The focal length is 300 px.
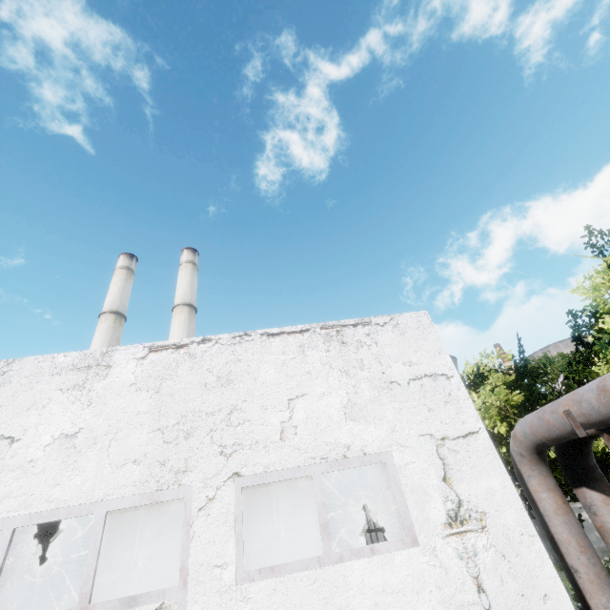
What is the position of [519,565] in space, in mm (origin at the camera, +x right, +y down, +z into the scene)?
(3127, 3793, 4438)

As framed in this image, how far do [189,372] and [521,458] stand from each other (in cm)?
656

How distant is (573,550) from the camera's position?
16.2 ft

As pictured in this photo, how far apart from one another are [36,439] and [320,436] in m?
4.90

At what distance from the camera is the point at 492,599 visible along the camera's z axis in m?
4.21

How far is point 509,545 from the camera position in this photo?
4574 mm

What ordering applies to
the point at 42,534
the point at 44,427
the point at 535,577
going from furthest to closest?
1. the point at 42,534
2. the point at 44,427
3. the point at 535,577

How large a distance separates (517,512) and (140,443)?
20.6 feet

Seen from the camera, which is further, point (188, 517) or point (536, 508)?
point (536, 508)

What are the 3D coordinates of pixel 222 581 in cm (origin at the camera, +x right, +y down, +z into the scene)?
(-114, 384, 423)

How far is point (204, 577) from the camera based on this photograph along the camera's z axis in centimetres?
425

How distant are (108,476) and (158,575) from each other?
748 inches

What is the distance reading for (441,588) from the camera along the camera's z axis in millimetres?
4262

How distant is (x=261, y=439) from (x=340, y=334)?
8.85ft

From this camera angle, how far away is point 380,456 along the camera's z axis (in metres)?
5.30

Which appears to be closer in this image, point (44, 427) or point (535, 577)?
point (535, 577)

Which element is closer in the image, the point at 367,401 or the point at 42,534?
the point at 367,401

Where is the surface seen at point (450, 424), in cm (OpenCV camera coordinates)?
(268, 221, 562)

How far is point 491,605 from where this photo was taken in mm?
4172

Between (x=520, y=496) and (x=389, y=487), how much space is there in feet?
13.5

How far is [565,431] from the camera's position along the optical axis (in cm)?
481

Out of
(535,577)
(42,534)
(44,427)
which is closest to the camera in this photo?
(535,577)

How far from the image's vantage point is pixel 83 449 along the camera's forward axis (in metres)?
5.18
